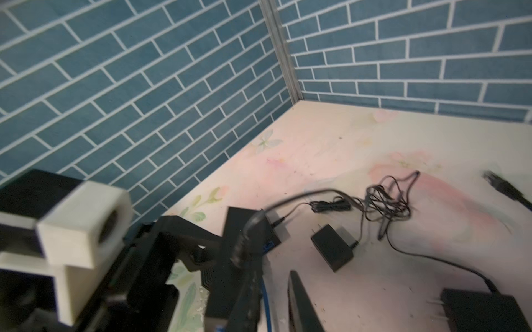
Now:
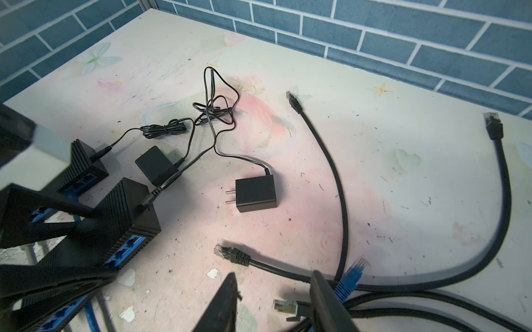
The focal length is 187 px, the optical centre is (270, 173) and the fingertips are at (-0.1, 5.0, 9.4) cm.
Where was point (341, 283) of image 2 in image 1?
out of view
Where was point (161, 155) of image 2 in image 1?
[337, 236]
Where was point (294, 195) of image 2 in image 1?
out of view
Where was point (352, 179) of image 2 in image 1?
out of view
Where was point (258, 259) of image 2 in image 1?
out of view
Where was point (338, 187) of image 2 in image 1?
out of view
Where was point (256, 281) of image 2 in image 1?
out of view
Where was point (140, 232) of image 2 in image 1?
out of view
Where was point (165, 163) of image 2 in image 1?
[341, 245]
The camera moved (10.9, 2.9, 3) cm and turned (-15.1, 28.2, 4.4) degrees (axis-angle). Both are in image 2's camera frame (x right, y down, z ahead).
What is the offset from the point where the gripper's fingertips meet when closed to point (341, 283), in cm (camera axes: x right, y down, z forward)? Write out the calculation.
Match in image 1: out of view, so can't triangulate
Depth ≈ 17.8 cm
Right of the camera ≈ 6.7 cm
Down from the camera ≈ 9.8 cm
Offset = (right, down, depth) − fingertips = (6.7, 9.8, 17.8) − (-0.1, 5.0, 9.4) = (6.8, 4.8, 8.4) cm
Is that point where the fingertips would close? no
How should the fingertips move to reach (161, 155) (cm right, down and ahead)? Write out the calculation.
Match in image 1: (337, 236)
Lens distortion: small
Without the rotation = (337, 236) rotated by (15.1, -28.2, -4.4) degrees = (243, 181)
Disparity in x = 243 − 161 = 82 px
Pixels from centre = 243 − 270 = -27 px
Depth = (focal length × move right − pixels from centre × move ahead) ÷ disparity = (187 × 10.9 − (-27) × 3) ÷ 82 = (2038.3 − (-81)) ÷ 82 = 2119.3 ÷ 82 = 25.8 cm
Right of the camera = (x − centre x) × depth ÷ focal length = (161 − 270) × 25.8 ÷ 187 = -15.0 cm
Down from the camera = (y − centre y) × depth ÷ focal length = (155 − 173) × 25.8 ÷ 187 = -2.5 cm
Offset = (right, down, depth) − fingertips = (-15.0, -2.5, 25.8) − (-0.1, 5.0, 9.4) = (-14.9, -7.5, 16.4) cm
Is that point where the fingertips would close? no
